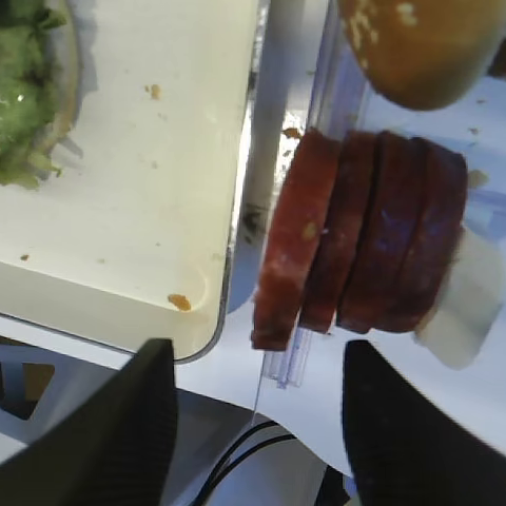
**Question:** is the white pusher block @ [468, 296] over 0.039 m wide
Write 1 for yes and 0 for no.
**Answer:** 0

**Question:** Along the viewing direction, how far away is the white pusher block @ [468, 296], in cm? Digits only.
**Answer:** 14

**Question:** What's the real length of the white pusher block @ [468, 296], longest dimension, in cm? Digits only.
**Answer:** 4

